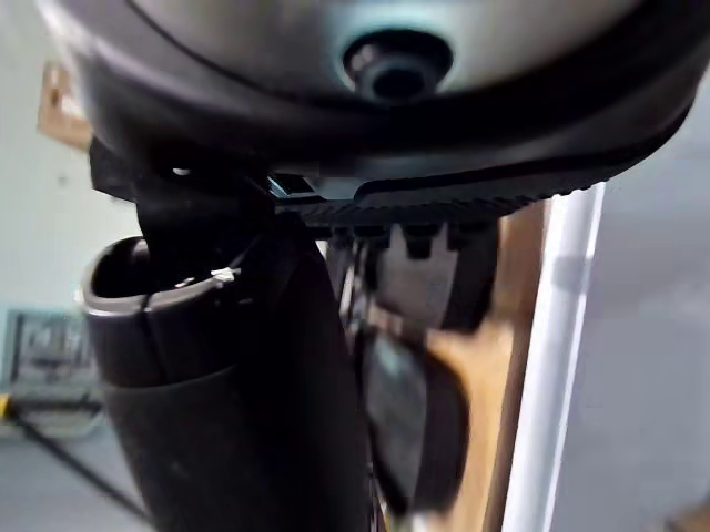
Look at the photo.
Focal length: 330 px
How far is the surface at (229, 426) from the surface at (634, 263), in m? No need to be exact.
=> About 0.28 m.
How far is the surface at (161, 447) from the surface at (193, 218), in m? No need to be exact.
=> About 0.04 m.
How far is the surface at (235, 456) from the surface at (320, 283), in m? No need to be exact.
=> About 0.04 m.
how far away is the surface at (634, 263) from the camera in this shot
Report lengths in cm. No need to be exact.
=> About 24 cm.
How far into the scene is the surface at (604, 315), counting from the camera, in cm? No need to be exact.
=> About 23 cm.
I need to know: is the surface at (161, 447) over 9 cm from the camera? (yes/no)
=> No.
